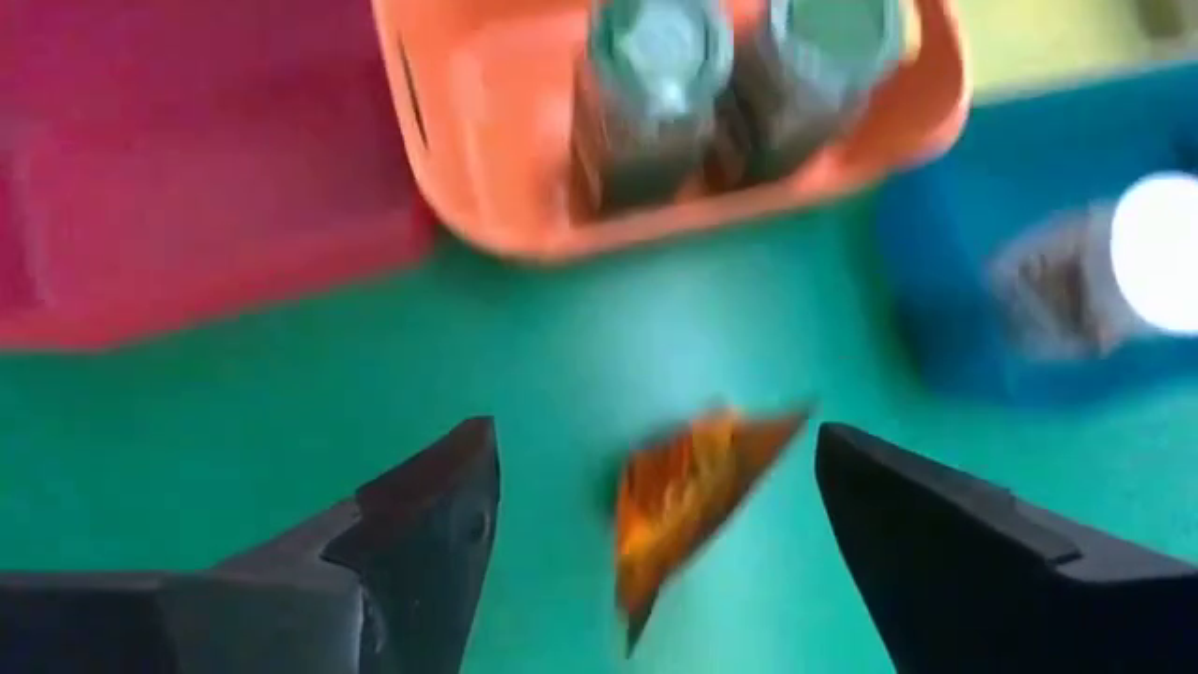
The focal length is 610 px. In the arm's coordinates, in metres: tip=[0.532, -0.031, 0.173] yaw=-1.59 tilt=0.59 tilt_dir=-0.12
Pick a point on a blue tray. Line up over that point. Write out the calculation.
Blue tray: pixel (1054, 148)
Spot straight below the gripper: (606, 465)
Offset right in the image ≈ 0.225 m
Offset up in the image ≈ 0.157 m
Image right, in the arm's axes = (cos(yaw), sin(yaw)) = (cos(-1.59), sin(-1.59)) = (-0.019, -1.000)
Image up, in the arm's axes = (-sin(yaw), cos(yaw)) = (1.000, -0.019)
Move = offset right · image right + offset up · image up = 0.225 · (-0.019, -1.000) + 0.157 · (1.000, -0.019) = (0.153, -0.228) m
New position = tip + move = (0.532, -0.031) + (0.153, -0.228) = (0.685, -0.259) m
Distance to move = √(0.153² + (-0.228)²) = 0.275 m
Lined up already (within 0.02 m)? 0.275 ≥ 0.02, so no
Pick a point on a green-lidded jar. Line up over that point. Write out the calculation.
Green-lidded jar: pixel (656, 66)
Spot straight below the gripper: (606, 465)
Offset right in the image ≈ 0.006 m
Offset up in the image ≈ 0.112 m
Image right, in the arm's axes = (cos(yaw), sin(yaw)) = (cos(-1.59), sin(-1.59)) = (-0.019, -1.000)
Image up, in the arm's axes = (-sin(yaw), cos(yaw)) = (1.000, -0.019)
Move = offset right · image right + offset up · image up = 0.006 · (-0.019, -1.000) + 0.112 · (1.000, -0.019) = (0.112, -0.008) m
New position = tip + move = (0.532, -0.031) + (0.112, -0.008) = (0.644, -0.039) m
Distance to move = √(0.112² + (-0.008)²) = 0.112 m
Lined up already (within 0.02 m)? 0.112 ≥ 0.02, so no
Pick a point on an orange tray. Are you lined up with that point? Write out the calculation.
Orange tray: pixel (480, 55)
Spot straight below the gripper: (606, 465)
Offset right in the image ≈ -0.062 m
Offset up in the image ≈ 0.188 m
Image right, in the arm's axes = (cos(yaw), sin(yaw)) = (cos(-1.59), sin(-1.59)) = (-0.019, -1.000)
Image up, in the arm's axes = (-sin(yaw), cos(yaw)) = (1.000, -0.019)
Move = offset right · image right + offset up · image up = -0.062 · (-0.019, -1.000) + 0.188 · (1.000, -0.019) = (0.189, 0.058) m
New position = tip + move = (0.532, -0.031) + (0.189, 0.058) = (0.721, 0.027) m
Distance to move = √(0.189² + 0.058²) = 0.198 m
Lined up (within 0.02 m)? 0.198 ≥ 0.02, so no
